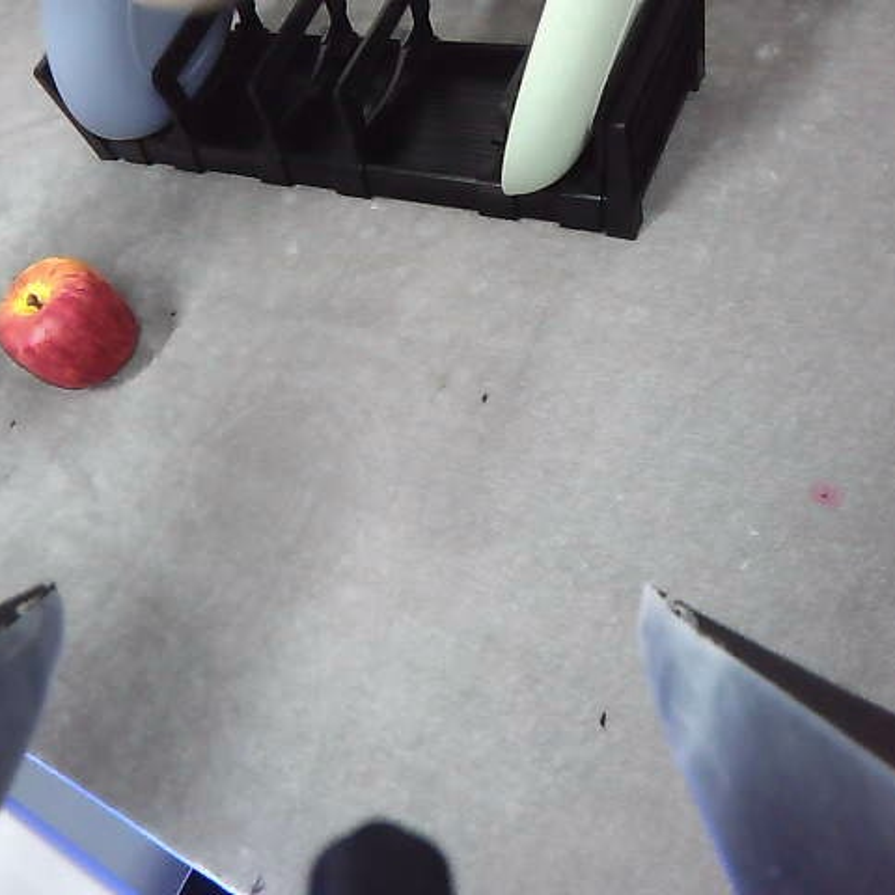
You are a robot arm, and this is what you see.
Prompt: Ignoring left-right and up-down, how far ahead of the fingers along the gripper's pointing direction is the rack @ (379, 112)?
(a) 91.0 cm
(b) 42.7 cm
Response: b

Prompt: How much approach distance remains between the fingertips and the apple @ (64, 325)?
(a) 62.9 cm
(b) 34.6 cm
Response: b

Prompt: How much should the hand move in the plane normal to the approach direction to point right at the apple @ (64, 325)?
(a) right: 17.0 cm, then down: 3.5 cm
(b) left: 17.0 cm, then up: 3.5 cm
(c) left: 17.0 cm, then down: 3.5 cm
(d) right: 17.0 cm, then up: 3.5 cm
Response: c

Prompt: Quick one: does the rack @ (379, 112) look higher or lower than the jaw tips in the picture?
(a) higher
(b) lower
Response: a

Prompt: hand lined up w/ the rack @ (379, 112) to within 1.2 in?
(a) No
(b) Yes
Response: a

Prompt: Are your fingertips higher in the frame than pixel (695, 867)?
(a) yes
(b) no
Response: a

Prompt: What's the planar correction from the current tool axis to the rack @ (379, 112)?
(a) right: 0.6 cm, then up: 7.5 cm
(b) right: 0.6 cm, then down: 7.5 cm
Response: a

